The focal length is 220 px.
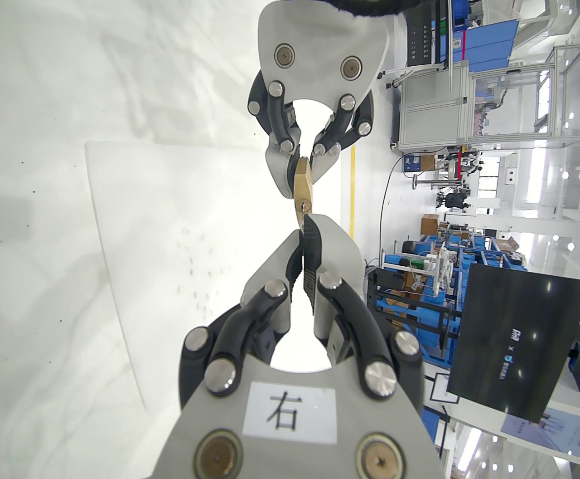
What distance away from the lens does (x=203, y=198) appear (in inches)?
10.33

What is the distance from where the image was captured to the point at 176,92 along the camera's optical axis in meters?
0.225

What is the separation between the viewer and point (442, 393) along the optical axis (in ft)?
7.549

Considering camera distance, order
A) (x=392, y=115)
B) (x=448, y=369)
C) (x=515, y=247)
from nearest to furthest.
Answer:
(x=448, y=369)
(x=392, y=115)
(x=515, y=247)

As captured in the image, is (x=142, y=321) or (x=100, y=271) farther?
(x=142, y=321)

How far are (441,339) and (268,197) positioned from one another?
277.5 centimetres

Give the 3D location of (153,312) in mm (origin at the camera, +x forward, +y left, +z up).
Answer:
(232, 157, -94)

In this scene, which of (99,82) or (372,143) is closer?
(99,82)

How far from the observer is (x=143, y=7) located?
0.188 m

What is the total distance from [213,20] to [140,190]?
0.222 metres

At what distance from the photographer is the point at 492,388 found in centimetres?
191.9

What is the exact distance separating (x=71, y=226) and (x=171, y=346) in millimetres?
171

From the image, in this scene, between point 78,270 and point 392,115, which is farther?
point 392,115

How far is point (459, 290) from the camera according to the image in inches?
141.11

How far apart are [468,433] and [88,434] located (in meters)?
5.446

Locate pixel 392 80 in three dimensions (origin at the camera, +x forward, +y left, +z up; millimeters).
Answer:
(2844, -1326, 2001)

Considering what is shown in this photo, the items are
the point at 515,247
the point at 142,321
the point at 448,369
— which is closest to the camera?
the point at 142,321

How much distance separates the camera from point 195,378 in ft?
0.202

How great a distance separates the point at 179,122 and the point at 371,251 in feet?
9.829

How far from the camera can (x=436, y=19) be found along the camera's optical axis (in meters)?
2.138

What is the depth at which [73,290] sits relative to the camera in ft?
0.586

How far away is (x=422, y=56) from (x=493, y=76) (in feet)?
3.059

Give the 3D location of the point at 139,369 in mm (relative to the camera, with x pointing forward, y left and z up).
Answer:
(225, 174, -158)
